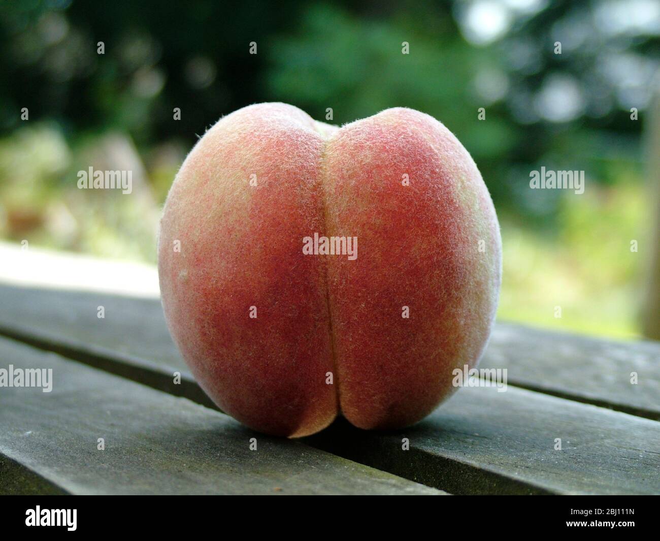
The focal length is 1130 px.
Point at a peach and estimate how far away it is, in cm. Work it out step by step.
Position in the image: (311, 296)
Endpoints: (158, 266), (499, 269)
Size in the image = sqrt((499 - 158)^2 + (269 - 266)^2) = 341 px
True size: about 7.2 cm
Distance from the camera = focal length * true size / size in the image = 1130 * 7.2 / 341 = 23.9 cm
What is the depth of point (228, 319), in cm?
23.8
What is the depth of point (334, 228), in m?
0.236
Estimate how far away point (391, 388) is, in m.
0.242
